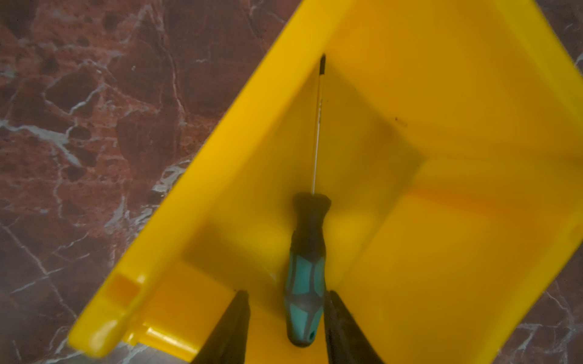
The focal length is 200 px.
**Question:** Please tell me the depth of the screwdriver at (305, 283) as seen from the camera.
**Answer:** Approximately 11.1cm.

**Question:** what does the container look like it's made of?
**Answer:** Plastic, by the look of it

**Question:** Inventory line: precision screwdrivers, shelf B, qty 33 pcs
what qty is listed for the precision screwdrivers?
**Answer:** 33 pcs

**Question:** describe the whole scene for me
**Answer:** A yellow bin sits on a reddish-brown surface with pale, marble-like veins. Inside it is a single screwdriver with its thin shaft pointing toward the top of the image. Two dark gripper fingers show at the bottom edge, close to the handle.

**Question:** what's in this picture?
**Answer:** A screwdriver with a teal and black handle is lying in a yellow bin, with the dark gripper fingertips at the bottom edge.

